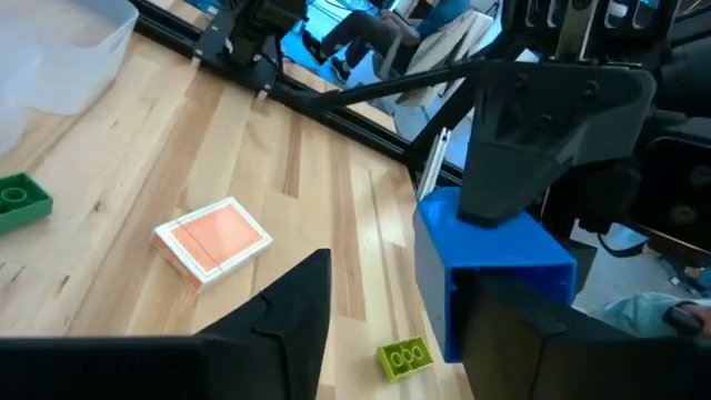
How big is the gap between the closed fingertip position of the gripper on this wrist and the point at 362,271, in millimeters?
346

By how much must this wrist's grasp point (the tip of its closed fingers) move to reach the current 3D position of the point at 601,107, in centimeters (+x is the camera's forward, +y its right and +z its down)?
(1.3, 7.4, -5.2)

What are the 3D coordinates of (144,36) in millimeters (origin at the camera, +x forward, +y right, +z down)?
(520, -311, -245)

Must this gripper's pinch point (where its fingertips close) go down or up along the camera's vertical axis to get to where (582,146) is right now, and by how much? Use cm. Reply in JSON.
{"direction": "up", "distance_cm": 3.9}

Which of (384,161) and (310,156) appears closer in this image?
(310,156)

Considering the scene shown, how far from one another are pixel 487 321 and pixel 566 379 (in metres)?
0.02

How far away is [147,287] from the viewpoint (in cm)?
29.2

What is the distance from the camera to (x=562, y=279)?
9.0cm

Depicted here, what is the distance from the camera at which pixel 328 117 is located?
0.64 m

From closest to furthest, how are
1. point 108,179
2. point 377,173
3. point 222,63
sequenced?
point 108,179 → point 222,63 → point 377,173

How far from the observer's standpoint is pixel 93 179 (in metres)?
0.33

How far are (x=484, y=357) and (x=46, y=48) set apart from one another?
1.285 feet

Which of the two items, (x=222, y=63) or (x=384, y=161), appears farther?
(x=384, y=161)

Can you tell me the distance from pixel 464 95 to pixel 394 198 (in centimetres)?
22.1

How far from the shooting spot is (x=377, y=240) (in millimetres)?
508

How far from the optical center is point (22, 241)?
263mm

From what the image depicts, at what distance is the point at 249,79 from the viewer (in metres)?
0.56

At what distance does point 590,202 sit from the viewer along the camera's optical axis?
0.16 metres

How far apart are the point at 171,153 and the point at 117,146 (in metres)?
0.05

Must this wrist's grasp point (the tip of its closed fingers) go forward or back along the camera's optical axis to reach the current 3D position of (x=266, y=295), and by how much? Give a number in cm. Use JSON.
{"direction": "back", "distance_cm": 3.5}

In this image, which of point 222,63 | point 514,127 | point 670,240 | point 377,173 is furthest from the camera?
point 377,173

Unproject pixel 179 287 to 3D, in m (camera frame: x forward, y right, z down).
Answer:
(0.307, -0.153, 0.072)

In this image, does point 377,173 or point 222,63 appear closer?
point 222,63

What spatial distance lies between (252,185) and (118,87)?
0.19 m

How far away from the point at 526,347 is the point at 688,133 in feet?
0.48

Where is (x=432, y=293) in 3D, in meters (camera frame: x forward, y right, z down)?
(0.104, 0.022, 0.026)

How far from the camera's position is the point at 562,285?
0.09m
